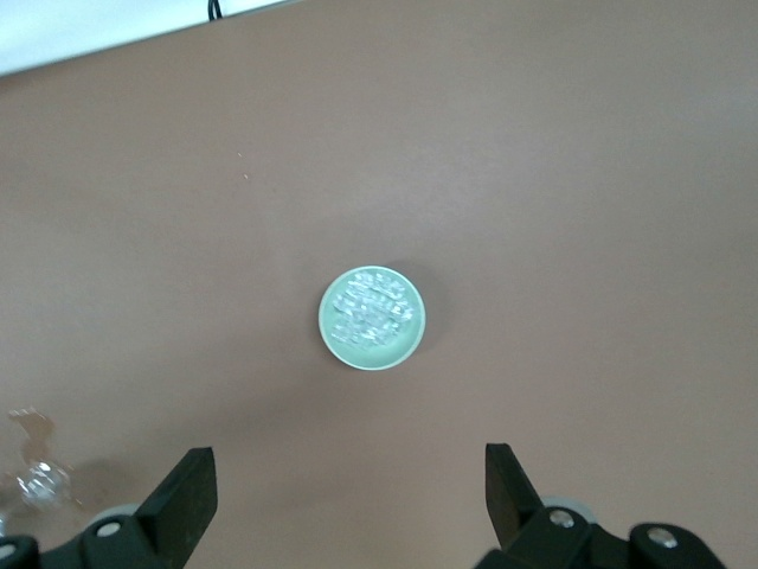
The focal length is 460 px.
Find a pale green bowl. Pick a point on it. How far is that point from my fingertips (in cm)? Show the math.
Where the fingertips would meet: pixel (351, 453), depth ≈ 16.4 cm
Pale green bowl: pixel (377, 358), depth ≈ 61.2 cm
Forward = object depth - fingertip depth = 61.2 - 16.4 = 44.8 cm
Right of the fingertips ≈ 0.5 cm
Down from the fingertips ≈ 3.6 cm
Total distance = √(forward² + right² + down²) = √(44.8² + 0.5² + 3.6²) = 44.9 cm
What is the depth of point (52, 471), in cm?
64.5
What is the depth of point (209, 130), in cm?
61.5
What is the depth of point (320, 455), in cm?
65.5
